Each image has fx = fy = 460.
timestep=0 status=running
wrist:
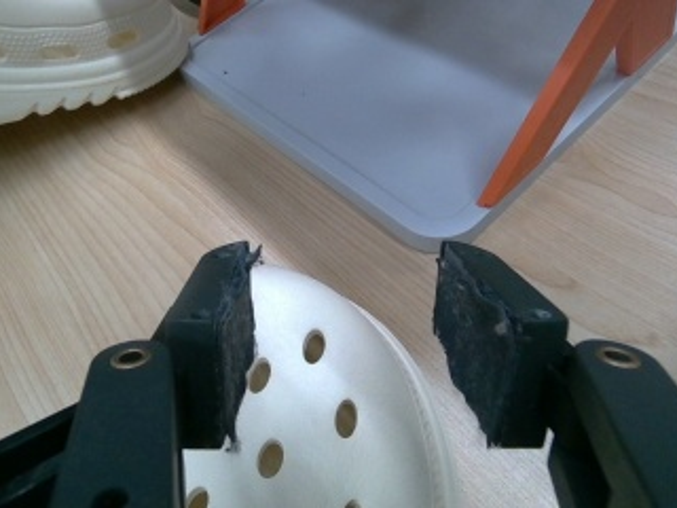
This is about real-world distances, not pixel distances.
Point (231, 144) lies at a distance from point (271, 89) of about 4.2 centimeters.
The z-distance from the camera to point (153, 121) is 29.2 centimeters.
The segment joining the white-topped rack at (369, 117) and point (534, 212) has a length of 9.8 centimeters.
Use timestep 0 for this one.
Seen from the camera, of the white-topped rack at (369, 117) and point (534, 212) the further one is the white-topped rack at (369, 117).
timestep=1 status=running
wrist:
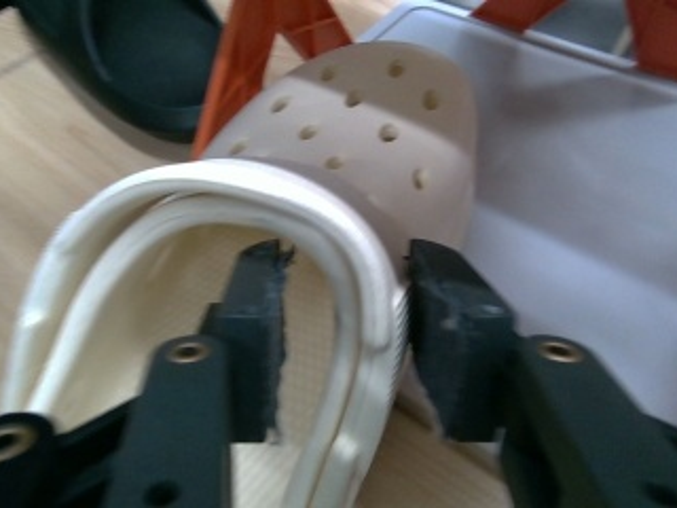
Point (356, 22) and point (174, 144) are 17.1 centimeters apart.
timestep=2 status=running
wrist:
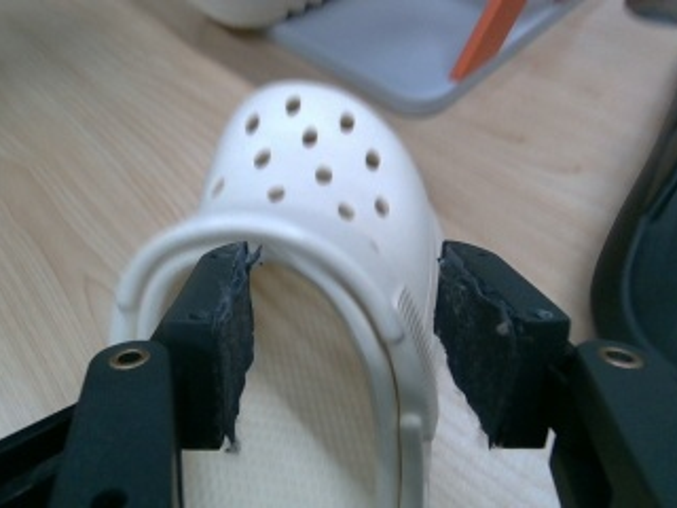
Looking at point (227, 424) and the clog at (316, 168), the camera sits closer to point (227, 424).
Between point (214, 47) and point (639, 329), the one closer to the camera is point (639, 329).
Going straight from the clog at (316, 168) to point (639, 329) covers 13.2 centimeters.
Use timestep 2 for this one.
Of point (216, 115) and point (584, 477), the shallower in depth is point (584, 477).
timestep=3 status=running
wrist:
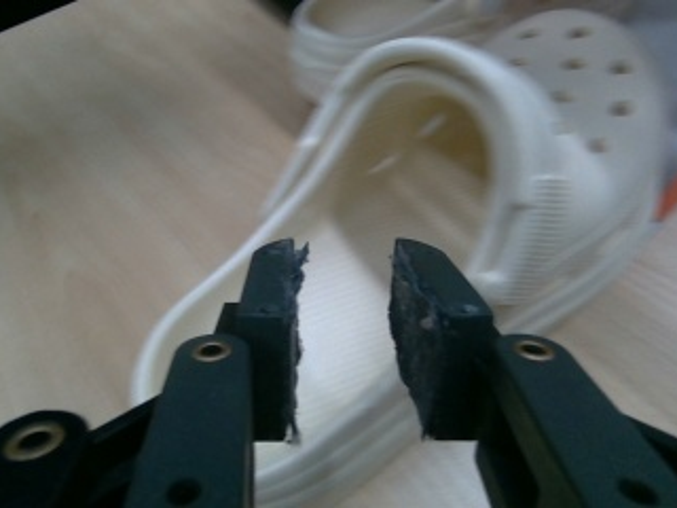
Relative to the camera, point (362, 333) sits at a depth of 20.8 centimeters.
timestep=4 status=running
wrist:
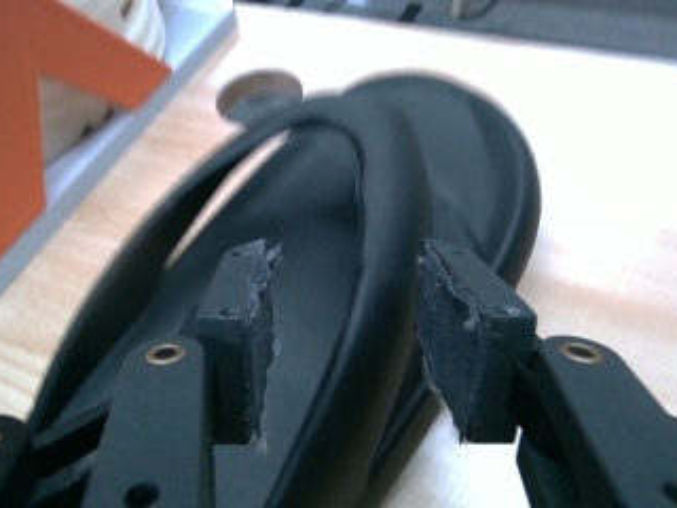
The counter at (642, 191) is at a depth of 19.8 centimeters.
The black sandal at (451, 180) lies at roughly 19.3 centimeters from the camera.
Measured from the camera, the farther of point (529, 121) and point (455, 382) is point (529, 121).
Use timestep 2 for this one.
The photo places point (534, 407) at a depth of 7.5 centimeters.
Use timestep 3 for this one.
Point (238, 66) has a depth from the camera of 34.5 centimeters.
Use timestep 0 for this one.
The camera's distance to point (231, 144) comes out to 27.0 centimeters.
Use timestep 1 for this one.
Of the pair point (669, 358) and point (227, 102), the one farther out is point (227, 102).
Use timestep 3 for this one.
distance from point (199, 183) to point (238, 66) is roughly 12.4 centimeters
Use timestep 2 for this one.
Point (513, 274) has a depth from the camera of 8.8 centimeters.
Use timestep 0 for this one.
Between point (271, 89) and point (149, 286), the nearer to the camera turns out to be point (149, 286).
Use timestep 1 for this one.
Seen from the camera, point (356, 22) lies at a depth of 33.8 centimeters.
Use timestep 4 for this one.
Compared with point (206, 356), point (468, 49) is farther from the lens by 19.6 centimeters.
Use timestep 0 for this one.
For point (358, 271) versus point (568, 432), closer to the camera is point (568, 432).
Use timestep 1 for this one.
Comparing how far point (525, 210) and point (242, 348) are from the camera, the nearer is point (242, 348).
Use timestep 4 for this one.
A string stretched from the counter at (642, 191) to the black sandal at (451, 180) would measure 7.9 centimeters.
